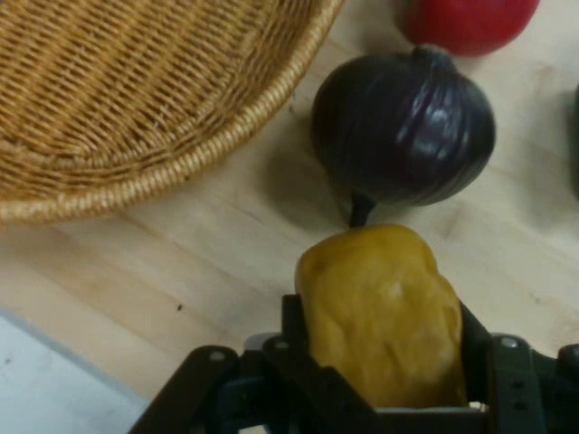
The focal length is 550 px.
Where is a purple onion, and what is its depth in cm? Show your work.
Location: (404, 127)
Edges: (312, 144), (492, 113)
Size in pixels = √((492 − 312)² + (144 − 113)²) = 183 px
True size ≈ 7.9 cm
Distance = focal length × true size ÷ size in pixels = 550 × 7.9 ÷ 183 = 23.7 cm
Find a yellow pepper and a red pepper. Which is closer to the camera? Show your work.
Yellow pepper: at (385, 312), depth ≈ 15.3 cm
Red pepper: at (466, 23), depth ≈ 27.1 cm
Comparison: 15.3 < 27.1
Answer: yellow pepper
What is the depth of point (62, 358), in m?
0.272
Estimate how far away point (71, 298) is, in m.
0.277
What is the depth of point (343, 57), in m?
0.309
